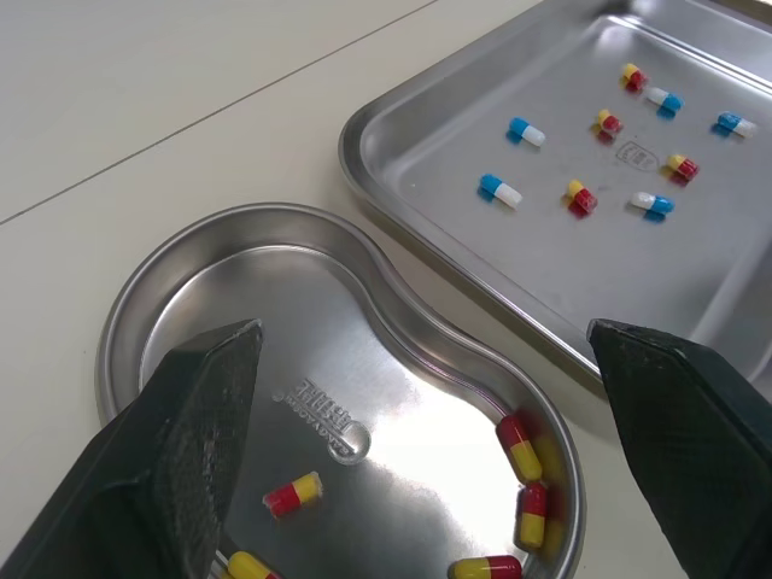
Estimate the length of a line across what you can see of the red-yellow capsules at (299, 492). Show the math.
Real size ≈ 1.8 cm
Opposite edges: (269, 508), (321, 482)
Apparent size = √((321 − 269)² + (508 − 482)²) = 58 px
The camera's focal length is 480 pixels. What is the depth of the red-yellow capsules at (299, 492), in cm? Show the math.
Distance from the camera = focal length × real size / apparent size = 480 × 1.8 / 58 = 14.9 cm
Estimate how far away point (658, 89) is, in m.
0.300
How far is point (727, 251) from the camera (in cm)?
23.7
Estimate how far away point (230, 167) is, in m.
0.241
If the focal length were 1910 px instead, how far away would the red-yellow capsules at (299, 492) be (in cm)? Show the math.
Distance from the camera = focal length × real size / apparent size = 1910 × 1.8 / 58 = 59.3 cm
